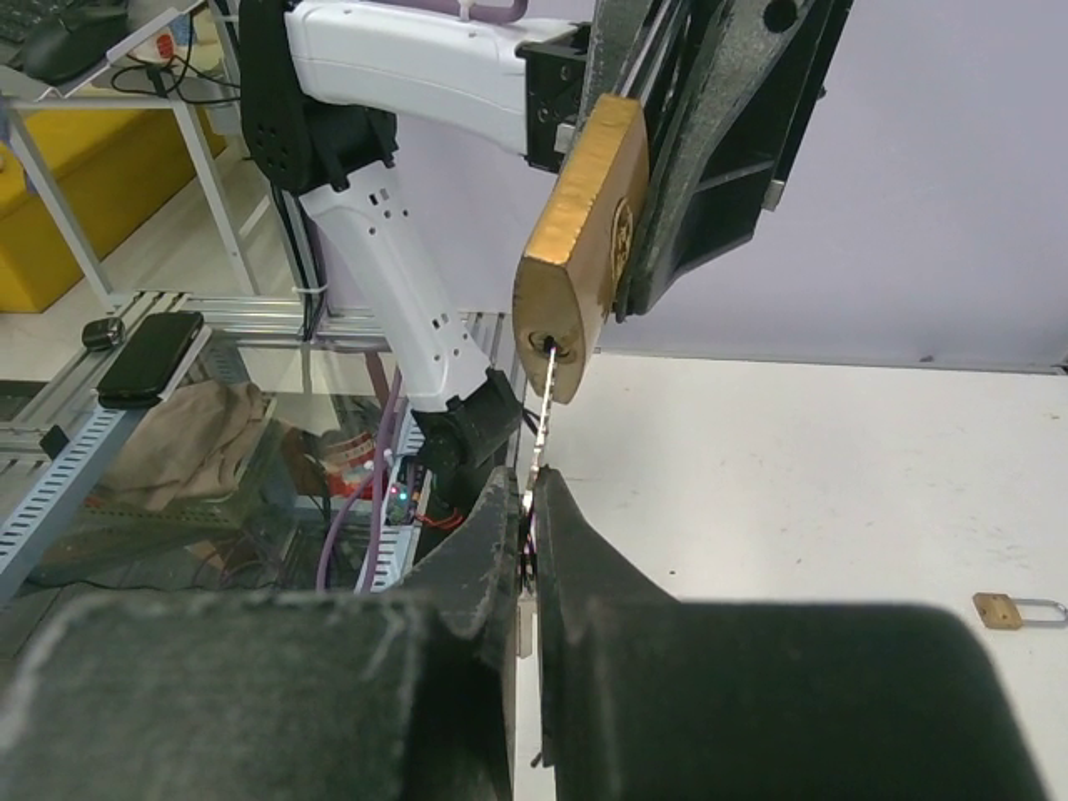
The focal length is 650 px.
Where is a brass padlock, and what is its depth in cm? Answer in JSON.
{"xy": [576, 254], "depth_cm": 11.8}
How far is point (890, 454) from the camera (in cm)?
69.2
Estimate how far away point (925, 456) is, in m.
0.689
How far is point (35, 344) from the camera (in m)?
2.091
